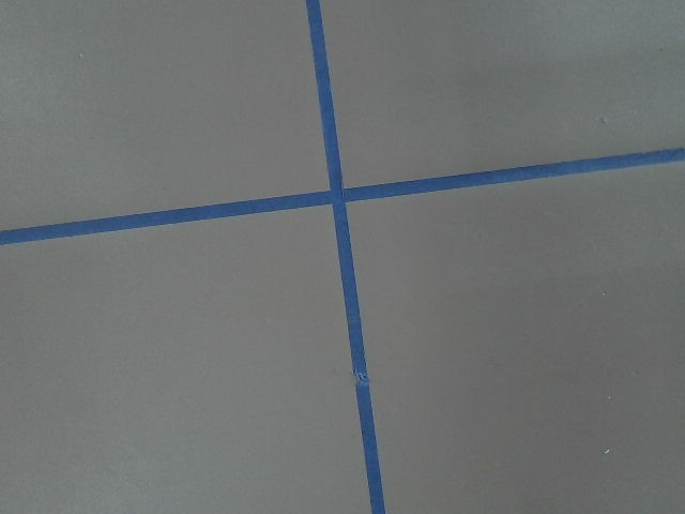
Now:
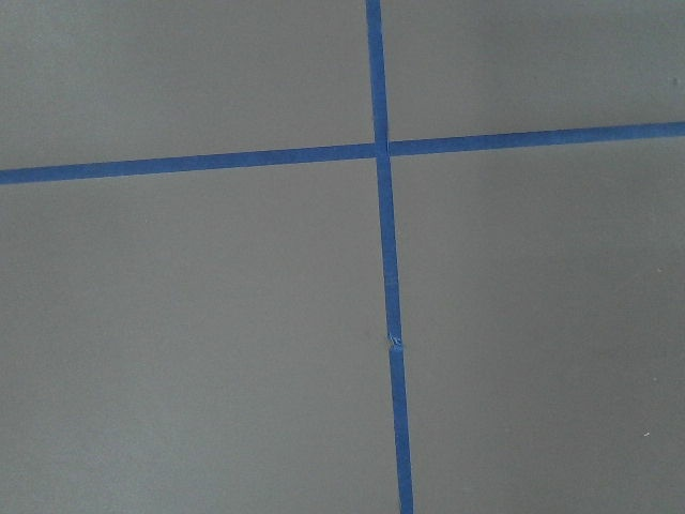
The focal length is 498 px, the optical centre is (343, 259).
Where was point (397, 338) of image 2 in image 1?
[363, 374]
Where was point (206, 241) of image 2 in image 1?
[174, 291]
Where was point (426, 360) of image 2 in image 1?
[392, 393]
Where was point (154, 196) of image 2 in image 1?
[123, 251]
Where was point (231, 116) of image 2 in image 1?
[194, 172]
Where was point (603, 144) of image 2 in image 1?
[541, 180]
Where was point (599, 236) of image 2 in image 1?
[545, 265]
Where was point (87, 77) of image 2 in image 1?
[55, 143]
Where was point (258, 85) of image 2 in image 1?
[218, 142]
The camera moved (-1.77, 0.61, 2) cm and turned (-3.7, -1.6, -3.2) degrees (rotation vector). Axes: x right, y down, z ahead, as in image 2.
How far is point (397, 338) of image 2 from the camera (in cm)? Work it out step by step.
Same point in image 1: (363, 374)
Lens distortion: small
Corrected for the turn = (363, 374) rotated by (3.7, 1.6, 3.2) degrees = (371, 342)
Disparity in x = 371 - 397 = -26 px
Pixels from centre = 371 - 343 = 28 px
Depth = (focal length · move right - pixels from centre · move ahead) / disparity = (498 · (-1.77) - 28 · 2) / (-26) = (-881.46 - 56) / (-26) = -937.46 / (-26) = 36.1 cm
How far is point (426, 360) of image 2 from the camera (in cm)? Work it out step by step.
Same point in image 1: (392, 393)
Lens distortion: small
Corrected for the turn = (392, 393) rotated by (3.7, 1.6, 3.2) degrees = (399, 362)
Disparity in x = 399 - 426 = -27 px
Pixels from centre = 399 - 343 = 56 px
Depth = (focal length · move right - pixels from centre · move ahead) / disparity = (498 · (-1.77) - 56 · 2) / (-27) = (-881.46 - 112) / (-27) = -993.46 / (-27) = 36.8 cm
